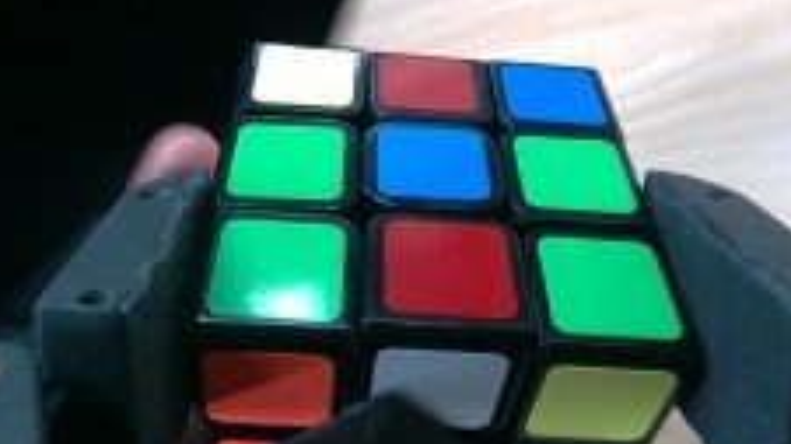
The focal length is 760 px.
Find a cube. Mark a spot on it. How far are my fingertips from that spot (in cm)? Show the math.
Where the fingertips would meet: pixel (422, 222), depth ≈ 11.2 cm
Cube: pixel (439, 270), depth ≈ 8.5 cm
Ahead = object depth - fingertip depth = 8.5 - 11.2 = -2.7 cm
Right of the fingertips ≈ 0.0 cm
Down from the fingertips ≈ 0.4 cm
Straight-line distance = √(ahead² + right² + down²) = √((-2.7)² + 0.0² + 0.4²) = 2.7 cm
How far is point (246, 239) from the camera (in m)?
0.088
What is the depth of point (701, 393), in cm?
8.3
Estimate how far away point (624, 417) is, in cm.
8.7
